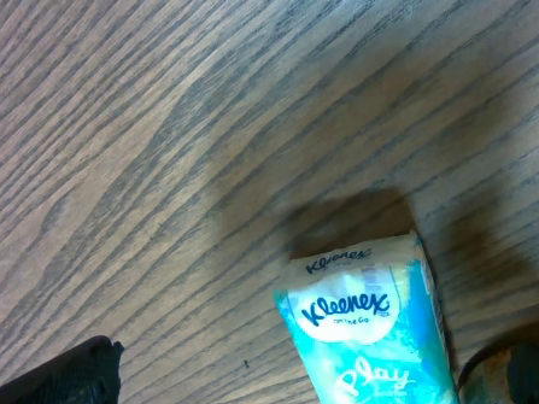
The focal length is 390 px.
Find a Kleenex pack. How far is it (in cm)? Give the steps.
Pixel: (355, 299)
Edge pixels: (303, 359), (440, 329)
Span in the image = sqrt((440 - 303)^2 + (359 - 329)^2) = 140 px
Actual span: about 4.9 cm
Distance from the camera = focal length * actual span / span in the image = 390 * 4.9 / 140 = 13.7 cm
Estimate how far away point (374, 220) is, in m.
0.146
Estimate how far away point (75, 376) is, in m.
0.078
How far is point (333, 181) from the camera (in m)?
0.142
